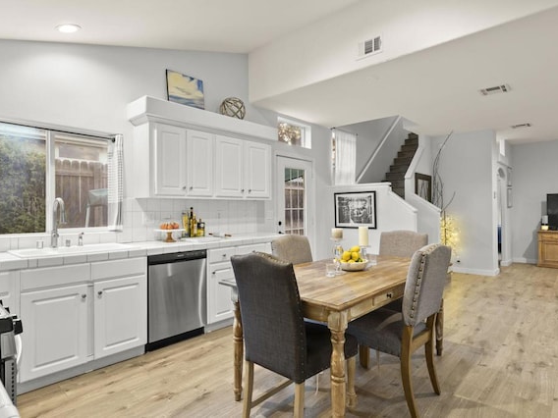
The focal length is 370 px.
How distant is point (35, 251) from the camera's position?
2.90 metres

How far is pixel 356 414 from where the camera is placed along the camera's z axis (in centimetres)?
231

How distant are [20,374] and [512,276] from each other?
744 centimetres

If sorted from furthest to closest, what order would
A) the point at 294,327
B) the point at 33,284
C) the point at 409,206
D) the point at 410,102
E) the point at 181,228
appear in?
1. the point at 409,206
2. the point at 410,102
3. the point at 181,228
4. the point at 33,284
5. the point at 294,327

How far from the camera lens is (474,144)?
706 centimetres

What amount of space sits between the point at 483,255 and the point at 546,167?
2994 mm

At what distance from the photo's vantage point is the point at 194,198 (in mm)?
4018

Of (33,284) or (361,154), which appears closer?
(33,284)

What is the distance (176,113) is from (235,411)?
276 cm

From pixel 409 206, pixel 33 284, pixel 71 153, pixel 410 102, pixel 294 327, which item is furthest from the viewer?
pixel 409 206

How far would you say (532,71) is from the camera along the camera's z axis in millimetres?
3820

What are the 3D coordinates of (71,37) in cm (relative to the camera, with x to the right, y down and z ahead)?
(-182, -150, 318)

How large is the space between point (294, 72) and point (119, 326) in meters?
3.24

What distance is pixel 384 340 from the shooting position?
7.72 feet

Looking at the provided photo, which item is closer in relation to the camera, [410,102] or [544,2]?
[544,2]

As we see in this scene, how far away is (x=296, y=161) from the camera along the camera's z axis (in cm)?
565

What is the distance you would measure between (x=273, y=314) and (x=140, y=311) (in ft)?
5.52

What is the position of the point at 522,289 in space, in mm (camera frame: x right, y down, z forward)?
(3733, 1245, 5713)

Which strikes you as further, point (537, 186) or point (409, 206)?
point (537, 186)

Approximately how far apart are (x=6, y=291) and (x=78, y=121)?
166 centimetres

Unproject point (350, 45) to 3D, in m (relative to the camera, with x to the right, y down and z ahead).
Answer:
(0.73, -1.68, 3.78)

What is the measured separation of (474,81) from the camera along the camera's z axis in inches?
162

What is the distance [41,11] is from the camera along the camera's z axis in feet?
8.58
